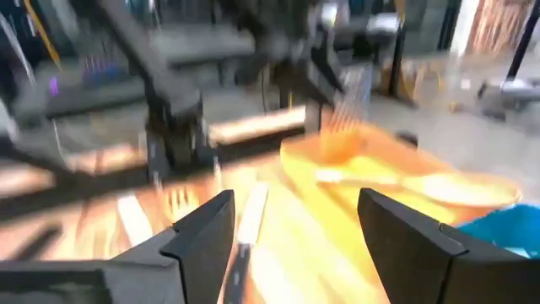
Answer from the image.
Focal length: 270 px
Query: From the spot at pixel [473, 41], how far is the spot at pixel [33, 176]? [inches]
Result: Looks like 200.0 in.
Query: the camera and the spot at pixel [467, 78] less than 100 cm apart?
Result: no
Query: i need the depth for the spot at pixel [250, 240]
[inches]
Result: The camera is 14.4 in from the spot at pixel [250, 240].
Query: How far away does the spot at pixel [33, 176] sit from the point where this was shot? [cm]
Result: It's roughly 53.1 cm from the lens.
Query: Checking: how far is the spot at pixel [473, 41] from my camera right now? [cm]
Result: Approximately 395.3 cm.
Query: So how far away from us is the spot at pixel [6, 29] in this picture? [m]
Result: It's about 2.421 m away.
